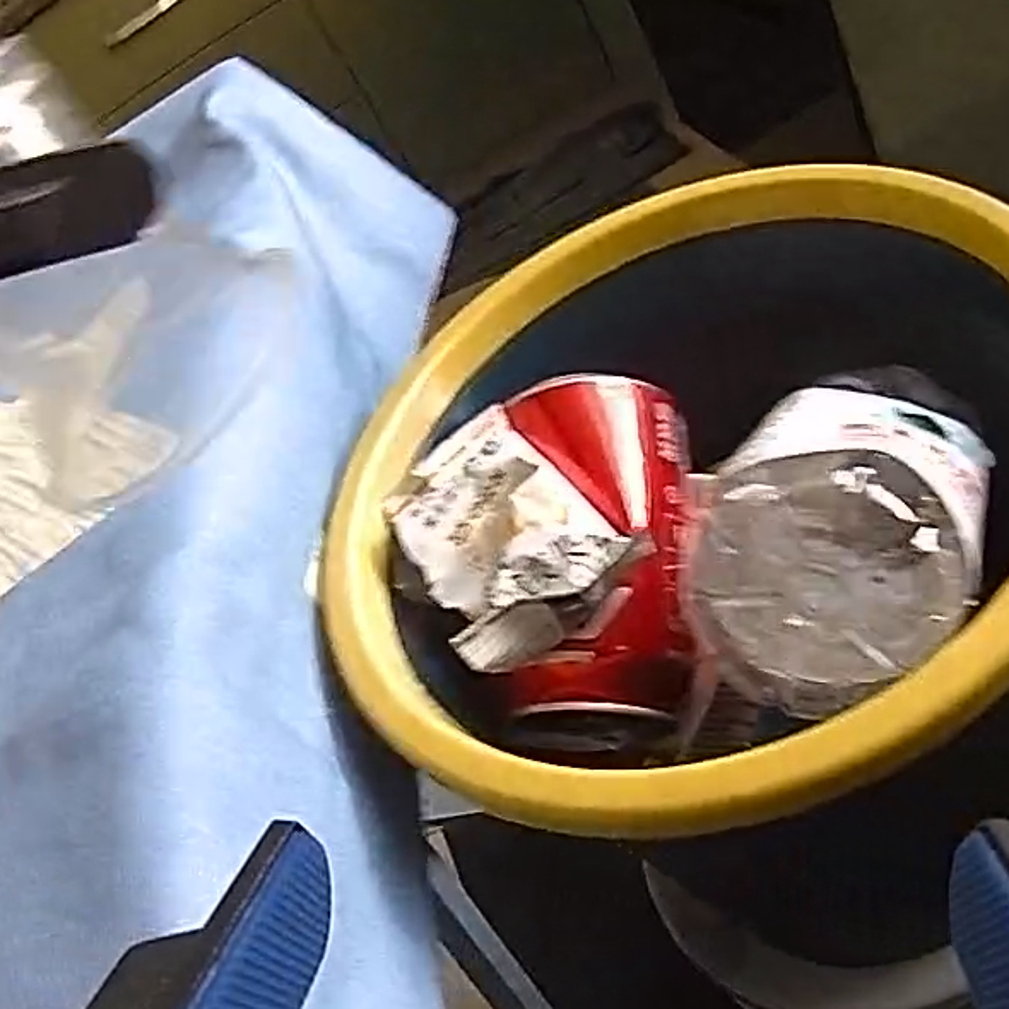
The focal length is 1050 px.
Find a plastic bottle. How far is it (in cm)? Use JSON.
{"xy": [838, 551], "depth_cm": 21.1}
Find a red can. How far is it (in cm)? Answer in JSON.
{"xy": [607, 466], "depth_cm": 30.7}
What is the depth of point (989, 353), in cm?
29.2
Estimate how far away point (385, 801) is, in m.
0.267
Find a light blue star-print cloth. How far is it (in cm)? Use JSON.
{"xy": [103, 688], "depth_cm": 22.6}
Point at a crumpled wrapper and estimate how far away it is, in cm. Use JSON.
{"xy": [488, 525], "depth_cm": 29.3}
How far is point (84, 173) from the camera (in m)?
0.143
